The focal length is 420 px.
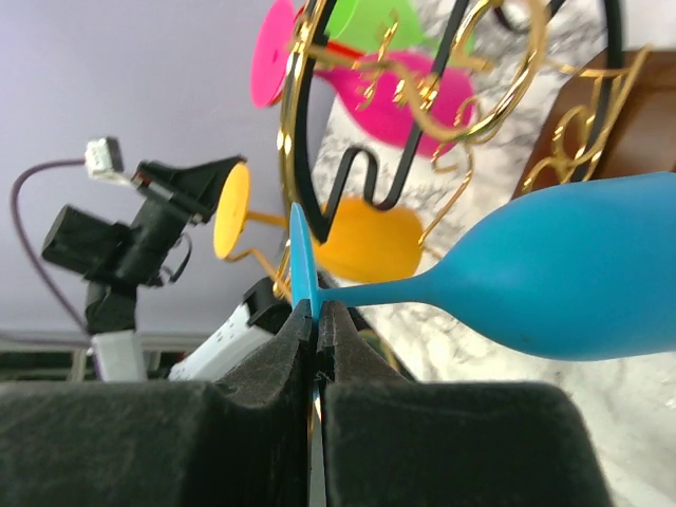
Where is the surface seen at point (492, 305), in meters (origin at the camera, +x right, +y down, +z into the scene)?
(0.061, 0.020, 0.167)

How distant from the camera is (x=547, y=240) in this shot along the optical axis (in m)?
0.158

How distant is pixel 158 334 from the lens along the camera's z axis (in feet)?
3.006

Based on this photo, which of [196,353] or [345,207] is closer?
[345,207]

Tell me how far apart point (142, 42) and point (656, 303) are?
0.784m

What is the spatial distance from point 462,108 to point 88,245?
1.420 ft

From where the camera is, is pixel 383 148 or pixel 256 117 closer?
pixel 383 148

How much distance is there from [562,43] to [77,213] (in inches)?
21.50

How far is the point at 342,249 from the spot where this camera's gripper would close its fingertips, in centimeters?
21.4

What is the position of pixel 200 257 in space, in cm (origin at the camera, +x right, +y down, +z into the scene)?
(-29.9, 0.4, 88.9)

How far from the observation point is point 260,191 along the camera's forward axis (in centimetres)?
87.9

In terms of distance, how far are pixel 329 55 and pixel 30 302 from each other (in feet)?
2.760

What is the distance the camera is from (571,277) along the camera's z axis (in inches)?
6.05

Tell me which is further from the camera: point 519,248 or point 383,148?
point 383,148

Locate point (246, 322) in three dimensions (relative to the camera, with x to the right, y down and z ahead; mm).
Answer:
(-144, 103, 640)

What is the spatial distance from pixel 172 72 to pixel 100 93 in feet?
0.402

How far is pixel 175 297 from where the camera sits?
2.972 ft

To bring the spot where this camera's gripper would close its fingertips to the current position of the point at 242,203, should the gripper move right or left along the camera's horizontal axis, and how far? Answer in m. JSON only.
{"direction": "left", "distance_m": 0.065}

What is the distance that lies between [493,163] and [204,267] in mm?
658

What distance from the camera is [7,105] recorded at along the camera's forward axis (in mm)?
644

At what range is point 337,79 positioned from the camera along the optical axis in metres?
0.321

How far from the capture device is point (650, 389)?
0.307 metres

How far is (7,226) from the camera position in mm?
714

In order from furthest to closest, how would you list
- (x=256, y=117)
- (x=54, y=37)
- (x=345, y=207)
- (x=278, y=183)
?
1. (x=278, y=183)
2. (x=256, y=117)
3. (x=54, y=37)
4. (x=345, y=207)

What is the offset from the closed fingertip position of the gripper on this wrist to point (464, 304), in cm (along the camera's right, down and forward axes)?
(5.8, 0.2, 2.3)

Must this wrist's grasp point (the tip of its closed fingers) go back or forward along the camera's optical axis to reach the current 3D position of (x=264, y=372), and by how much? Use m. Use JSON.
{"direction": "back", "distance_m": 0.066}

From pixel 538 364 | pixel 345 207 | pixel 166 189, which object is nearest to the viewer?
pixel 345 207
